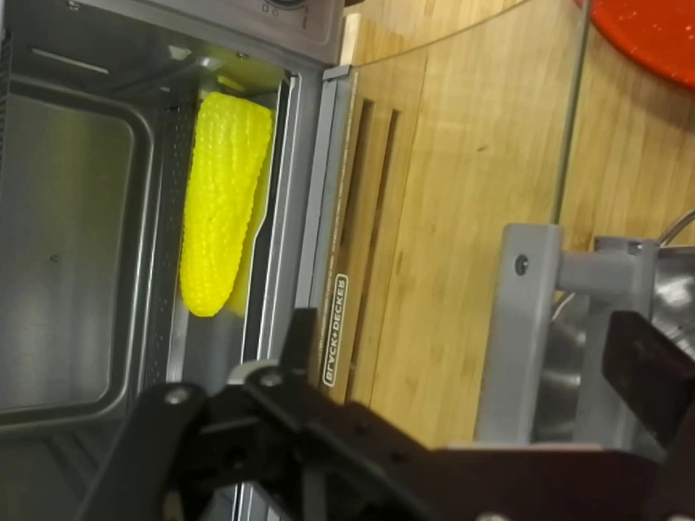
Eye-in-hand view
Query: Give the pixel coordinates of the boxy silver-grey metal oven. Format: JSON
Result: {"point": [59, 231]}
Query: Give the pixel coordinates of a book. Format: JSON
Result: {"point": null}
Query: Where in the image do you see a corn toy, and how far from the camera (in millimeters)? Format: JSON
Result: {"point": [221, 210], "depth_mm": 365}
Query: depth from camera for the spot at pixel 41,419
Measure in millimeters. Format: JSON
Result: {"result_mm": 458}
